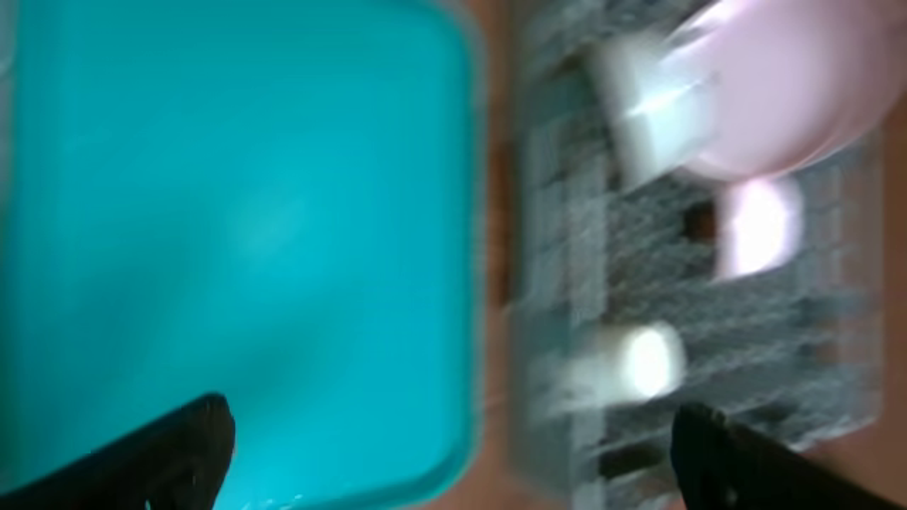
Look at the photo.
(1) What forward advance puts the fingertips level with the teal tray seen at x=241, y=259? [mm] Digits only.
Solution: 216
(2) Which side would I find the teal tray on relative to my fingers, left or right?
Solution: left
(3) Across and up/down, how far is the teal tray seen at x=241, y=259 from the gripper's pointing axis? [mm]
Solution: left 149, then down 71
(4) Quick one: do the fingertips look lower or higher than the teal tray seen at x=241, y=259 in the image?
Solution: lower
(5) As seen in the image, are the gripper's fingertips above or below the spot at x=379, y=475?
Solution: above
